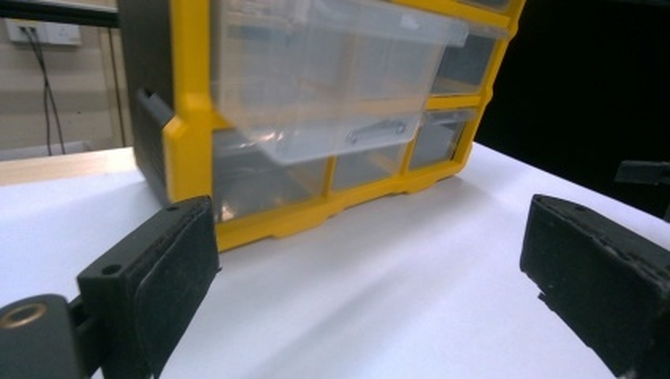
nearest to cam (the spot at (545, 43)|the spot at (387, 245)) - The spot at (387, 245).
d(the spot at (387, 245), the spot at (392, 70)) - 18 centimeters.
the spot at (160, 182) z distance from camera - 28 centimeters.
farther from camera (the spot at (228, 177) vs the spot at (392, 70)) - The spot at (228, 177).
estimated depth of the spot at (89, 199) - 31 centimeters.
